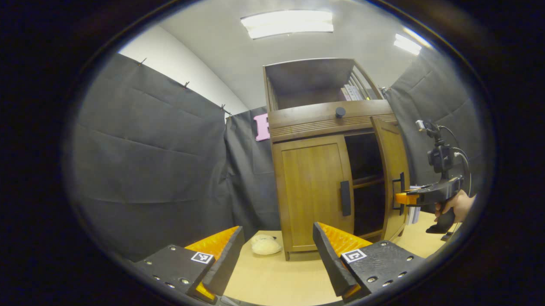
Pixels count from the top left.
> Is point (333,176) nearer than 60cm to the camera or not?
yes
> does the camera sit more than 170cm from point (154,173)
no
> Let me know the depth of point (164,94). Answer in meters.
0.856
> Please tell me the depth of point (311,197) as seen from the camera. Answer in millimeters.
438
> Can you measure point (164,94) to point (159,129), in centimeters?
40.0
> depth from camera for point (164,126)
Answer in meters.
0.853
